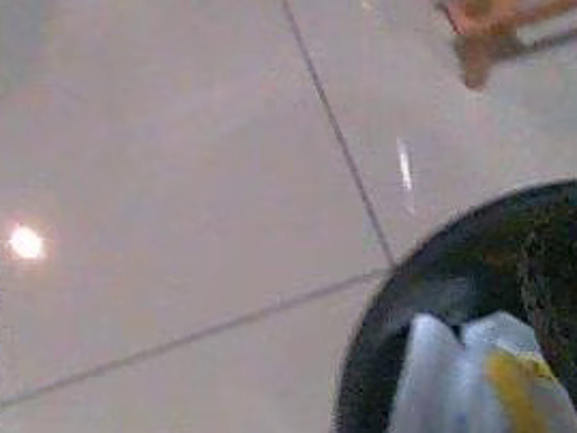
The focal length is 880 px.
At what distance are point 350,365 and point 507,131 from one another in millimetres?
382

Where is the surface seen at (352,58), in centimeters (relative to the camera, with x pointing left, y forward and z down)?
(-5.7, 81.2, -14.4)

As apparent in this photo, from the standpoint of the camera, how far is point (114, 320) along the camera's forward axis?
748 millimetres

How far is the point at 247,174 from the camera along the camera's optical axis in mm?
783

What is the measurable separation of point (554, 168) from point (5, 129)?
1.683ft

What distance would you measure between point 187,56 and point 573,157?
0.364 meters

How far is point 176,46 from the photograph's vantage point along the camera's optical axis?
85.4cm

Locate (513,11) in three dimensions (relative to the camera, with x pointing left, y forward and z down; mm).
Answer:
(-171, 688, -157)

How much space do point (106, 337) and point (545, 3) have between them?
45.1 cm

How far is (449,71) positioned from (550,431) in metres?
0.417

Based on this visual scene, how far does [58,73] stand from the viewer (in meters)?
0.863

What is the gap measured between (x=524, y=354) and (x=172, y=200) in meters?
0.373

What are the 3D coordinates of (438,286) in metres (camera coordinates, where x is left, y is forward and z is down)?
(-0.081, 0.490, 0.039)

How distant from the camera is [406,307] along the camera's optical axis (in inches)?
18.72

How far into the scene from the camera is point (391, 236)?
734 millimetres

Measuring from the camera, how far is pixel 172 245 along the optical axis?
767mm

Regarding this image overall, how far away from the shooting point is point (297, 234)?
0.751 m

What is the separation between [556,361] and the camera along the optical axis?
0.309 ft
